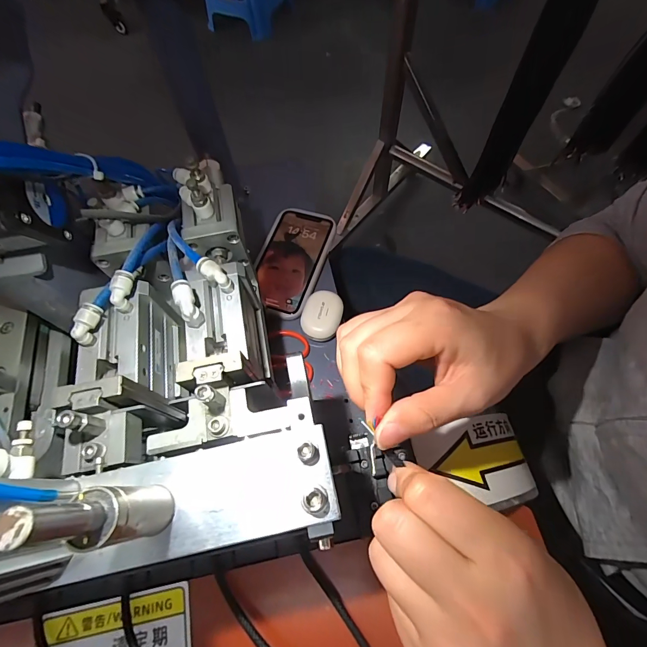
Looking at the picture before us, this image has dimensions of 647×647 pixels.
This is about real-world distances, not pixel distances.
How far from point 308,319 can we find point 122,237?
0.195 m

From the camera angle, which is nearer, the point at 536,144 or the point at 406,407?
the point at 406,407

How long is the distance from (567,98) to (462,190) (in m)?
1.004

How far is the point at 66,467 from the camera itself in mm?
198

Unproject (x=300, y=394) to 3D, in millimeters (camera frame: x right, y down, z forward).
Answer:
(-14, 43, 215)

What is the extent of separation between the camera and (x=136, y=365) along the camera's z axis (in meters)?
0.234

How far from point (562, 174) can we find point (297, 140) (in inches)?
52.13

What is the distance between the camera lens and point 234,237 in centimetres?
29.1

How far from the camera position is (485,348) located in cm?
17.8

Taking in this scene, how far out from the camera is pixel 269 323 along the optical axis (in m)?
0.413

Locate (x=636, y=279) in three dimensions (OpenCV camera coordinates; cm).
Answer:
(24.2, -3.4, 27.5)

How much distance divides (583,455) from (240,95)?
1.938m

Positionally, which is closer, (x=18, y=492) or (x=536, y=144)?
(x=18, y=492)

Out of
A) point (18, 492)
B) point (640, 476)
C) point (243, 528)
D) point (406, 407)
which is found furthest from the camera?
point (640, 476)

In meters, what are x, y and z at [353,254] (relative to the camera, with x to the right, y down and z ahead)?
(0.049, -0.114, 0.592)

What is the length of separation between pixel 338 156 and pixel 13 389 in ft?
7.220

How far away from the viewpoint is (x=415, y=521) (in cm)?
13.6

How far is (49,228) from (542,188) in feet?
4.593

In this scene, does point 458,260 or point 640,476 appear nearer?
point 640,476

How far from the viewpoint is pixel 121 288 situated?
0.237m

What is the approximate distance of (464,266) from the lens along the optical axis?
1292 millimetres

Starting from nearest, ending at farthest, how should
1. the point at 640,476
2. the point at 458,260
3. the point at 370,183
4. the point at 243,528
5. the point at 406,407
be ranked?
the point at 243,528
the point at 406,407
the point at 640,476
the point at 370,183
the point at 458,260

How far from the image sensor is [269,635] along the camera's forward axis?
19.5 cm
